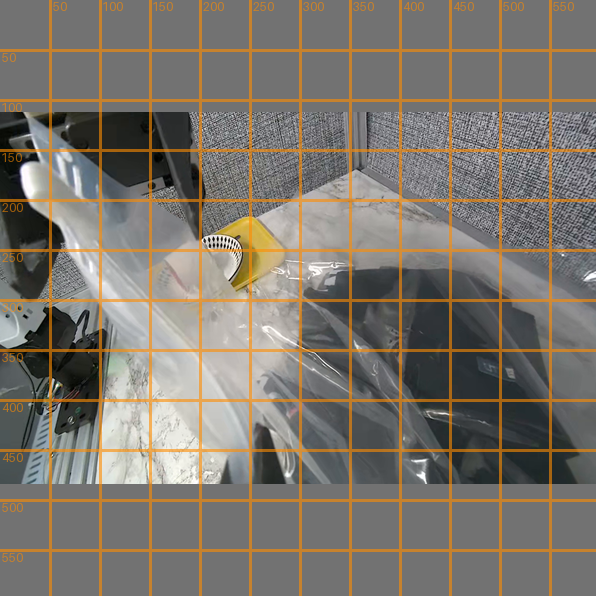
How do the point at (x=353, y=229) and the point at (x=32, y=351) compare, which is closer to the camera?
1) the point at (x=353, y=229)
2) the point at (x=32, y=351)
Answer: 2) the point at (x=32, y=351)
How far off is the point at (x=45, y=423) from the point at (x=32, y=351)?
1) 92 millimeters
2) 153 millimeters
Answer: 2) 153 millimeters
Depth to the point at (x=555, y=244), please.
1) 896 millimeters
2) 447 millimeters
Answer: 2) 447 millimeters
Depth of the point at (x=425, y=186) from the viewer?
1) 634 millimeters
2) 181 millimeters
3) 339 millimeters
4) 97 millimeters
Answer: 1) 634 millimeters
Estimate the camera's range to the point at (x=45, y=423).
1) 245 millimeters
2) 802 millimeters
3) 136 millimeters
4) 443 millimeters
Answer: 4) 443 millimeters
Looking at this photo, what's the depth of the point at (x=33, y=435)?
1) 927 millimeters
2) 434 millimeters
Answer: 2) 434 millimeters
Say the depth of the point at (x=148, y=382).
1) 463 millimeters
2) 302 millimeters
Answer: 1) 463 millimeters
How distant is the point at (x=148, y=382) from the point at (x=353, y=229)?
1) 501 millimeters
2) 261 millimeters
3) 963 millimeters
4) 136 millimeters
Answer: 1) 501 millimeters
